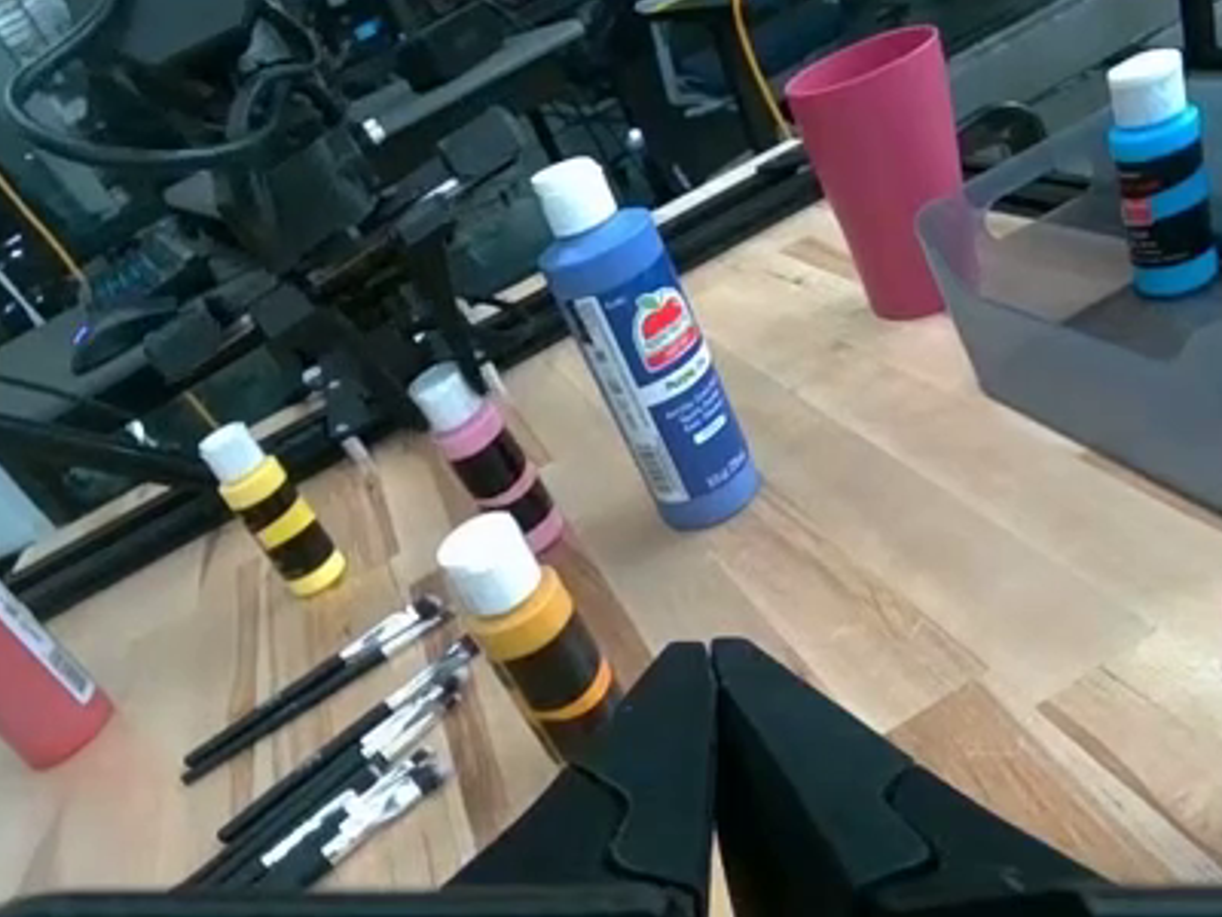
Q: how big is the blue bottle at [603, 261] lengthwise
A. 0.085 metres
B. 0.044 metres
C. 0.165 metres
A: C. 0.165 metres
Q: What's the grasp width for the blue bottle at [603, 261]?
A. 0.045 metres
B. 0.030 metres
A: A. 0.045 metres
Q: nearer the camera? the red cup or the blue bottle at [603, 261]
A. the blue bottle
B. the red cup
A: A. the blue bottle
